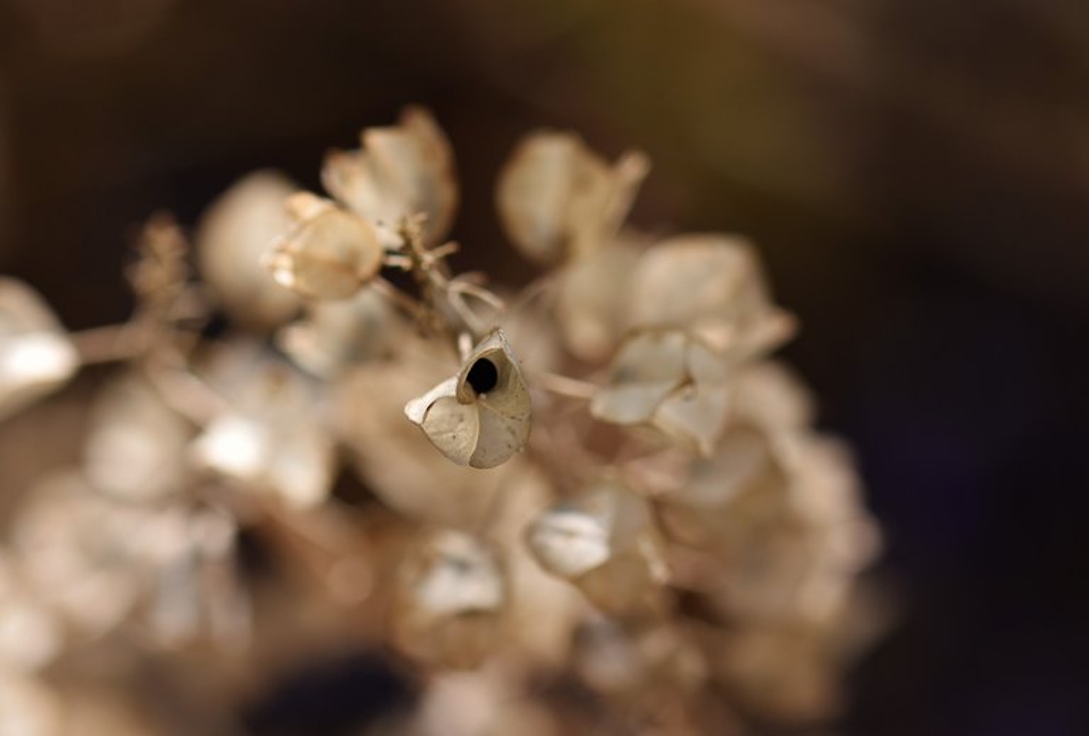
Query: Please compare the papery petal at (x=246, y=248) and the out-of-focus seed pod at (x=565, y=196) and say which is nearer to the camera.
Result: The out-of-focus seed pod, I think.
Query: How long does the papery petal at (x=246, y=248) measure from end to end?
Result: I'd say 1.4 centimetres.
Query: Distance of the papery petal at (x=246, y=248) relative to the dried seed pod at (x=708, y=295)?
Result: The distance is about 4.7 centimetres.
Query: Next: overall length of the dried seed pod at (x=708, y=295).
Result: It's 1.4 centimetres long.
Query: Find the true width of the papery petal at (x=246, y=248).
Result: roughly 0.9 centimetres
Query: Would the out-of-focus seed pod at (x=565, y=196) make it through a 2.7 centimetres-wide passage? Write 1 for yes and 0 for no.
Result: 1
